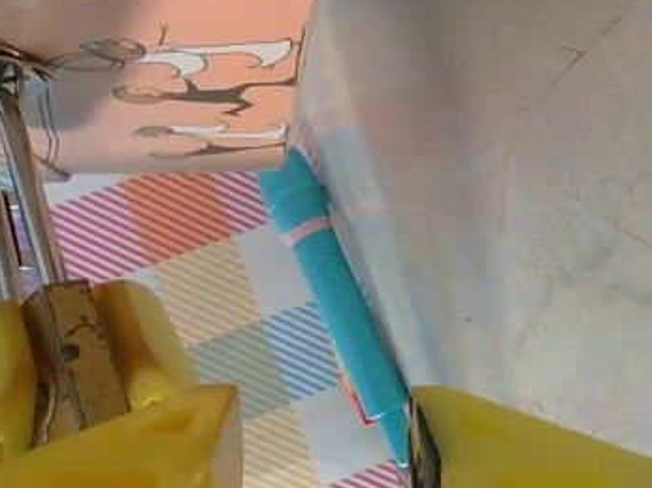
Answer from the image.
Straight-line range from the fingertips to the padlock located at <76, 355>: 3.4 centimetres.
